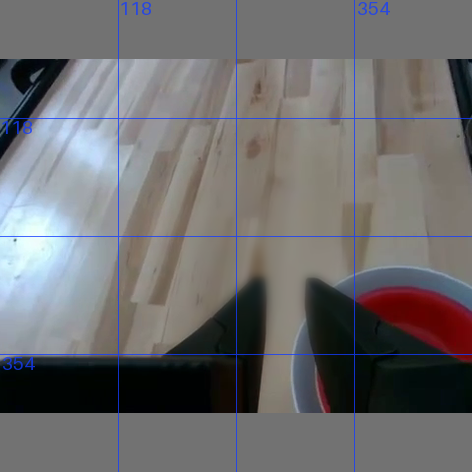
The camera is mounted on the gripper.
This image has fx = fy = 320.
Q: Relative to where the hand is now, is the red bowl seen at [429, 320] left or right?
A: right
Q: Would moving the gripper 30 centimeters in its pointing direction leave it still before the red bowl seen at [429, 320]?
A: Nope
